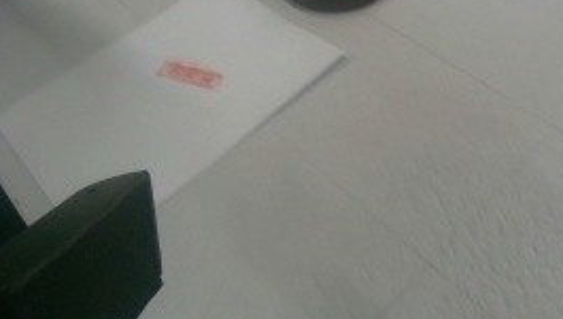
Which is closer: pixel (328, 277), pixel (166, 60)? Answer in JSON. -> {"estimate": "pixel (328, 277)"}
Along the viewing direction, how far away is pixel (496, 171) in metres? No need to be exact. Answer in JSON. -> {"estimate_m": 0.19}
How far does pixel (109, 175) lie from the point of view of this shot in metres? No need to be exact. Answer in JSON. -> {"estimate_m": 0.23}
I want to know how far pixel (413, 158) is from the camera. Measure in metres. No need to be exact. Answer in JSON. -> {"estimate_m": 0.20}
Work out how much farther pixel (553, 98) lies from the camera than pixel (481, 243) does. Measure in metres. No need to be exact. Answer in JSON. -> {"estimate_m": 0.03}
If you measured straight from pixel (496, 171) to pixel (413, 158) with a ruler, what would you get in metres? No need to be exact. Answer in JSON. -> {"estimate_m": 0.04}
